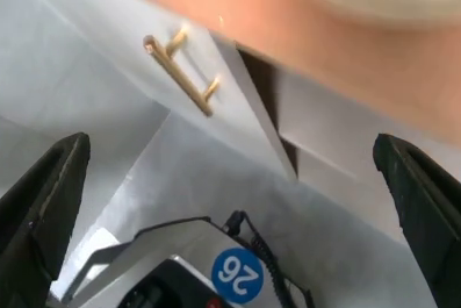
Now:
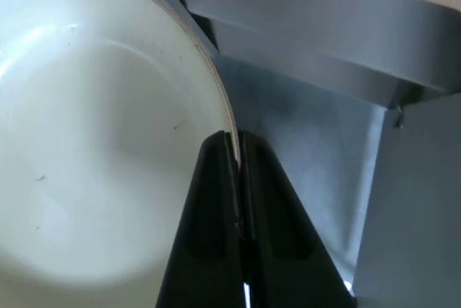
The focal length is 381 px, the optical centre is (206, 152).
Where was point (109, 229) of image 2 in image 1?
out of view
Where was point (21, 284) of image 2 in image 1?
out of view
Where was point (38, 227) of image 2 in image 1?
out of view
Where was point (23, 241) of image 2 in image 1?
out of view
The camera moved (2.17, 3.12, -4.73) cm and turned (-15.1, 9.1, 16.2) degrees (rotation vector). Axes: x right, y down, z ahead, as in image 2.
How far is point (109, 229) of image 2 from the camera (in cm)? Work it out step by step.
Same point in image 1: out of view, so can't triangulate
Estimated depth ≈ 17.7 cm
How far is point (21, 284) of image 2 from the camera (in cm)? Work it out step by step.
Same point in image 1: out of view, so can't triangulate
Estimated depth ≈ 18.0 cm
